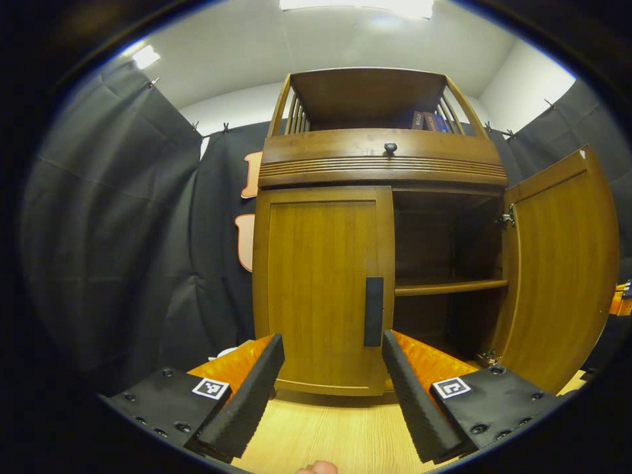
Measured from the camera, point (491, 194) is 34.2cm away.
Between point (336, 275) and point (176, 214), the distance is 94.6cm.
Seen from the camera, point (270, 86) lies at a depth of 165.1cm.
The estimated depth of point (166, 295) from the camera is 78.8cm.
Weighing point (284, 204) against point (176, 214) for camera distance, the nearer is point (284, 204).
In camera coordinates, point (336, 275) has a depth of 38.2cm.
